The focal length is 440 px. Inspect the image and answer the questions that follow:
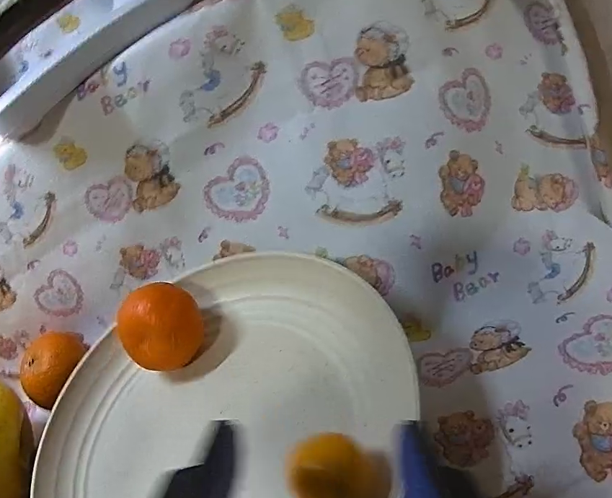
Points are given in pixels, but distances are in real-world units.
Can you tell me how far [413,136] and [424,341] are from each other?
9.9 cm

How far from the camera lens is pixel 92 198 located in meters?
0.222

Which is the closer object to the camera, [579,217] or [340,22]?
[340,22]

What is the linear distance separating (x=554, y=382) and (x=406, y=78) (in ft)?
0.503

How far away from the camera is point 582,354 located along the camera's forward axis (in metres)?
0.154

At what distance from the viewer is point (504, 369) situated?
16.9cm

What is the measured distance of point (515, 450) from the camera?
5.47 inches

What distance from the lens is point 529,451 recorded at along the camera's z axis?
136 millimetres

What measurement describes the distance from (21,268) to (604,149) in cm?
33.3

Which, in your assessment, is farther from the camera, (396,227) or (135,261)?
(135,261)

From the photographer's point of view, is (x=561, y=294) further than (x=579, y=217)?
No

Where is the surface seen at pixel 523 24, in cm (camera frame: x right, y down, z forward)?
(11.5, -12.7, 19.8)

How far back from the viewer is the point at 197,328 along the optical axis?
0.681ft

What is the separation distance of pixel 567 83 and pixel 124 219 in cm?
25.2

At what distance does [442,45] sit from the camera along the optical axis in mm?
198

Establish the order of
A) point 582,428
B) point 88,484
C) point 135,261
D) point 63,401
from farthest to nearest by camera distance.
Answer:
point 135,261 → point 63,401 → point 88,484 → point 582,428

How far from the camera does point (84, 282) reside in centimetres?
24.5

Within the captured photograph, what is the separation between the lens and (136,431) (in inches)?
7.87

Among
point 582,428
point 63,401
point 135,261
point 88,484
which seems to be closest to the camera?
point 582,428

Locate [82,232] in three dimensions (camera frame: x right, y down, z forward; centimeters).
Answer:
(-12.7, -1.3, 23.0)

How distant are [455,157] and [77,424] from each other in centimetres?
24.4

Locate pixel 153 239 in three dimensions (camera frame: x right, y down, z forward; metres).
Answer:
(-0.086, -0.007, 0.241)

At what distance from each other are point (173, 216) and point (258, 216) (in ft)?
0.155
